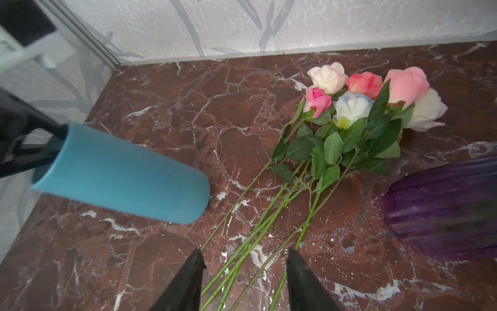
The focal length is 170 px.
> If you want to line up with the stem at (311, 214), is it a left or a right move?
Right.
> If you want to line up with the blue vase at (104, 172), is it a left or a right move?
Left.
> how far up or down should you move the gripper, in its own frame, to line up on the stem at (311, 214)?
Down by 0.125 m.
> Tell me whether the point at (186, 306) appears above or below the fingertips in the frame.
Below.
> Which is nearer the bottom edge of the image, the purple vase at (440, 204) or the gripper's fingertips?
The gripper's fingertips.
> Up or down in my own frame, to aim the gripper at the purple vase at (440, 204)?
Down.
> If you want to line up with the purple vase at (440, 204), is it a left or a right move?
Right.
